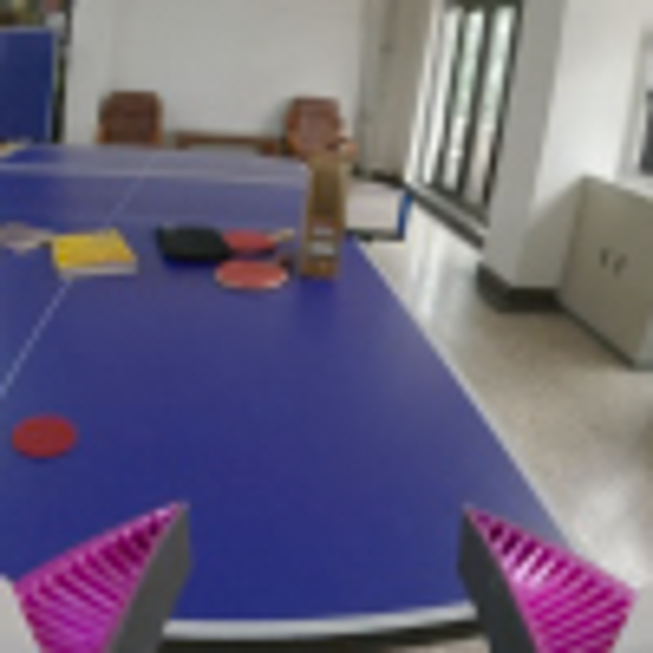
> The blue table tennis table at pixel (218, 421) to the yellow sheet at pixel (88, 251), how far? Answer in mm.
745 mm
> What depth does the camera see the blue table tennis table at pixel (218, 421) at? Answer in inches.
31.2 in
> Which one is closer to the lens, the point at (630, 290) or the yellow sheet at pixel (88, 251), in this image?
the yellow sheet at pixel (88, 251)
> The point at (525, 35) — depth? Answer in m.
3.259 m
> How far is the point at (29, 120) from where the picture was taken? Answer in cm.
583.3 cm
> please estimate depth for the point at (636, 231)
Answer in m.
2.908 m
